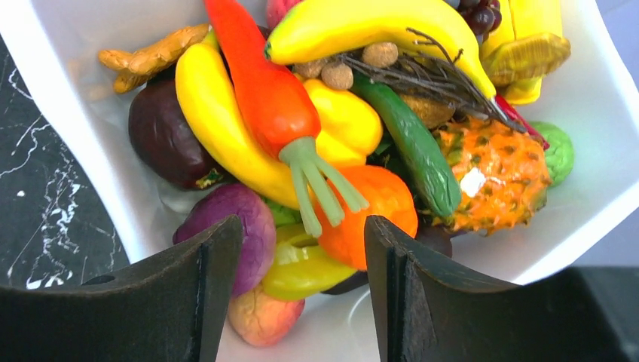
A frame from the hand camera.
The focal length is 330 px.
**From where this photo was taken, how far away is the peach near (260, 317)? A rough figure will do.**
About 25 centimetres

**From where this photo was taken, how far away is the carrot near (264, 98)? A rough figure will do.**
About 18 centimetres

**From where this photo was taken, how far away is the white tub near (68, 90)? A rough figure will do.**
About 15 centimetres

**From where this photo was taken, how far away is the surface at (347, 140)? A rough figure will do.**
About 23 centimetres

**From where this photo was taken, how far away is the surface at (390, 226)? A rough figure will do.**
About 12 centimetres

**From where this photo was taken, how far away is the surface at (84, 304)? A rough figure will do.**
About 5 centimetres

